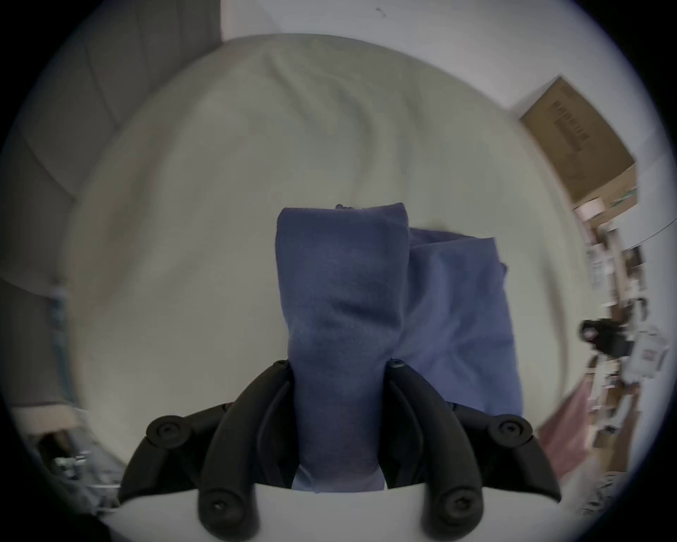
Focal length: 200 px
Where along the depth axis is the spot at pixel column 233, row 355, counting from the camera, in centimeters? roughly 12.2cm
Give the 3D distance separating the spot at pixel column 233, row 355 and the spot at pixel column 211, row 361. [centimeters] roughly 2.0cm
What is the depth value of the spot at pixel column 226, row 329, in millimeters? roughly 126mm
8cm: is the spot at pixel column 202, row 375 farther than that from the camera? yes
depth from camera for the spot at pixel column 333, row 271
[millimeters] roughly 93mm
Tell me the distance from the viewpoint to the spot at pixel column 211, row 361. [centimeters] roughly 11.8cm
